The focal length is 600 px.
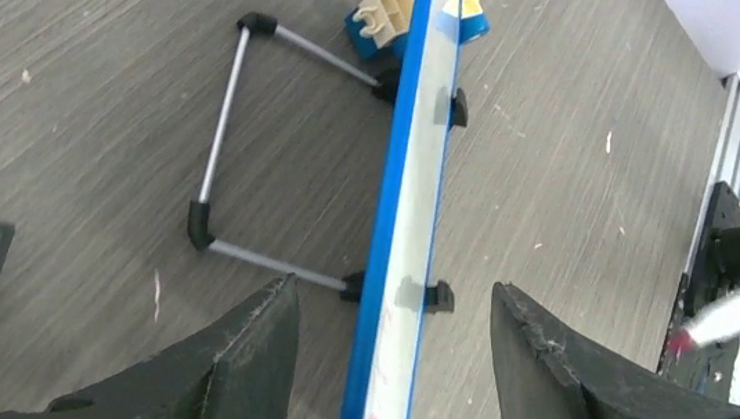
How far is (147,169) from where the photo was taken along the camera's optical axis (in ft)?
1.045

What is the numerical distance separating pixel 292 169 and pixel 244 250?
61 mm

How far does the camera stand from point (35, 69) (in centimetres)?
30.0

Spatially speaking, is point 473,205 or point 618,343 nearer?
point 473,205

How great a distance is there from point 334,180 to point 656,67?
478mm

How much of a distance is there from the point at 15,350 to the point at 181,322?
0.072 m

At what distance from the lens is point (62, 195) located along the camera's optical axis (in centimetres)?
29.2

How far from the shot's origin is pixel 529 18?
0.551 m

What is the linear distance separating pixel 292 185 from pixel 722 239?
1.617 feet

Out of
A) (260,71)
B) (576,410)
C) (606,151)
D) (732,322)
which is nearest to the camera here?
(576,410)

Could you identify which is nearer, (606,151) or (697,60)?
(606,151)

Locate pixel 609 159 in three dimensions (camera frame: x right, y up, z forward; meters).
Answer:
(0.232, 0.048, 0.567)

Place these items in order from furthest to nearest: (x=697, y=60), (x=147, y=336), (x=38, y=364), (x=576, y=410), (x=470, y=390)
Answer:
(x=697, y=60) → (x=470, y=390) → (x=147, y=336) → (x=38, y=364) → (x=576, y=410)

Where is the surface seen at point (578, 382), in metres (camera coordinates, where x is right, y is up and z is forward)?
(0.028, -0.023, 0.078)

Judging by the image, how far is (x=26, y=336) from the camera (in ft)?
0.885

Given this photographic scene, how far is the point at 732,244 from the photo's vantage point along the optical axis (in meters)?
0.602

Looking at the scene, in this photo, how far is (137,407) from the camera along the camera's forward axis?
69mm

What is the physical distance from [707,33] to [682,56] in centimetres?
8.4

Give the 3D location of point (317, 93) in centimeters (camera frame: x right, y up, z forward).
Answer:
(-3.3, 7.5, 39.2)

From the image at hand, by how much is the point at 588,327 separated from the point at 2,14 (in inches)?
17.69

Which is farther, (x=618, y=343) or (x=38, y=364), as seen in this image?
(x=618, y=343)

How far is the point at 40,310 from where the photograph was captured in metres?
0.275

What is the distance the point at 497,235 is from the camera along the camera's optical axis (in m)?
0.452
